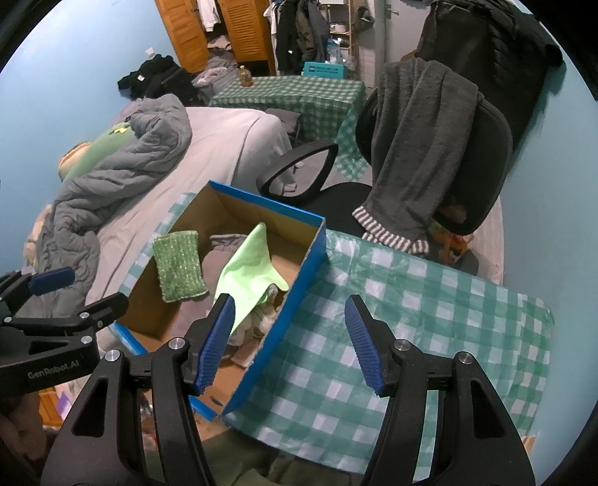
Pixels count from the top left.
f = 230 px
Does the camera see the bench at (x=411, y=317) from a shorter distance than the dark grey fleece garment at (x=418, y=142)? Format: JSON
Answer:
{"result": true}
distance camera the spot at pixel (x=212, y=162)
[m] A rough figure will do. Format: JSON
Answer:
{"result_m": 0.97}
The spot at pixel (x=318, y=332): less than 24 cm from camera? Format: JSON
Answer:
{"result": false}
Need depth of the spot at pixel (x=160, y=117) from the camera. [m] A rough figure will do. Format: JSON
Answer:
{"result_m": 0.83}
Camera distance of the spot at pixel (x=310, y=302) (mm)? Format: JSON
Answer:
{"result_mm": 369}
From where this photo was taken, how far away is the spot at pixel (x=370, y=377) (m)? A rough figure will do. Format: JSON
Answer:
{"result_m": 0.08}
